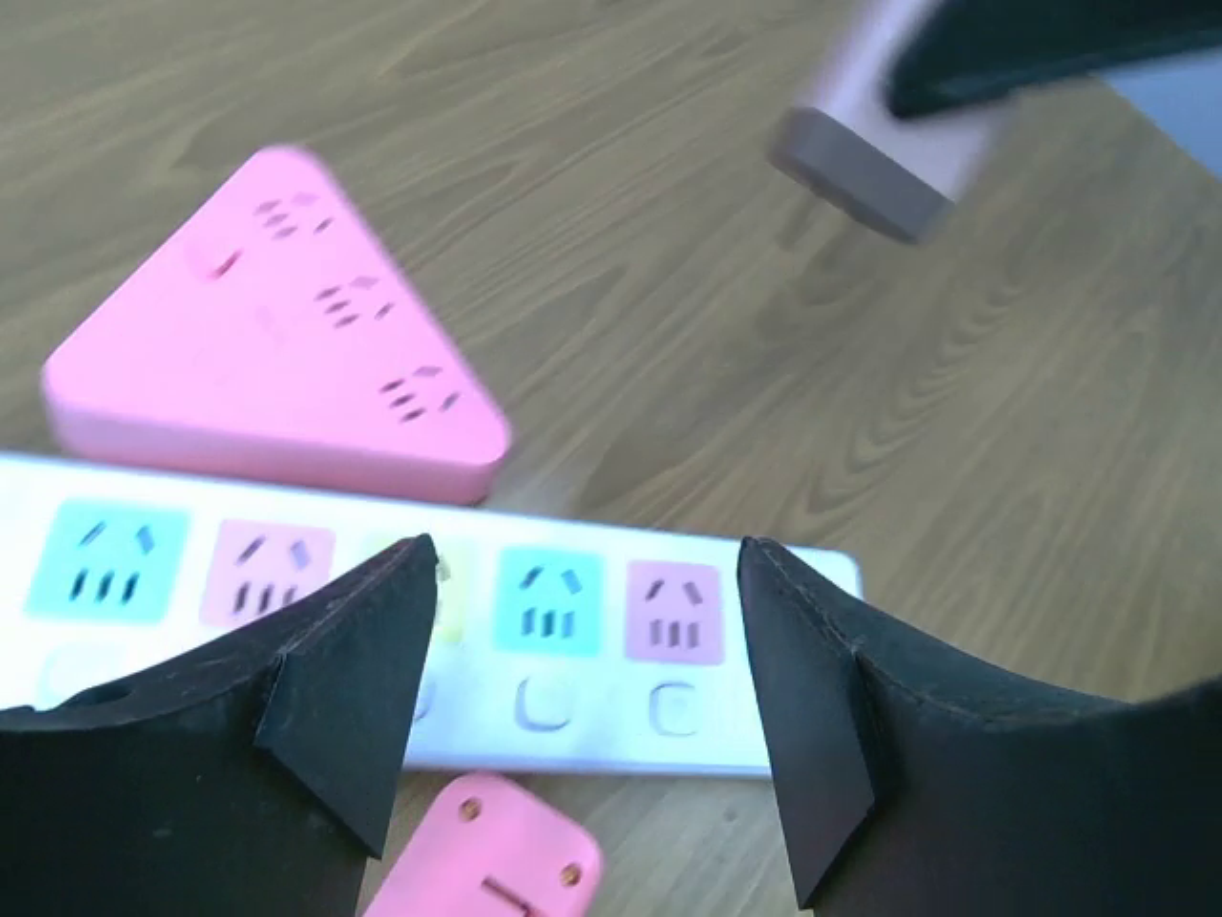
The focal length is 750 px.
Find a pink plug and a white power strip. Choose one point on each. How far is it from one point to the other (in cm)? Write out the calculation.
Pink plug: pixel (489, 851), depth ≈ 21.6 cm
White power strip: pixel (587, 650), depth ≈ 23.3 cm
Gap in the image plane ≈ 6.1 cm
Depth gap = 23.3 − 21.6 = 1.7 cm
Straight-line distance = √(gap in the image plane² + depth gap²) = √(6.1² + 1.7²) = 6.3 cm
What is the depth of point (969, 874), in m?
0.061
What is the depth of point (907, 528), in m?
0.324
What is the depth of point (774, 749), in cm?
12.2
